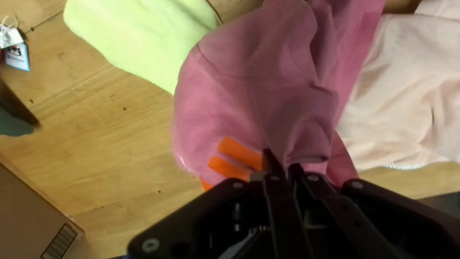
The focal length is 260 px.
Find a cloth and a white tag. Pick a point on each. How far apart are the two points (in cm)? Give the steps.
Cloth: at (144, 32), depth ≈ 32.2 cm
White tag: at (15, 52), depth ≈ 35.3 cm
Offset in the image plane ≈ 18.4 cm
Depth offset = 35.3 − 32.2 = 3.1 cm
Distance = √(offset in the image plane² + depth offset²) = √(18.4² + 3.1²) = 18.7 cm
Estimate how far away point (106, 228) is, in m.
0.557
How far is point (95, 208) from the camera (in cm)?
52.5
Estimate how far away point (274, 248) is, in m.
0.075
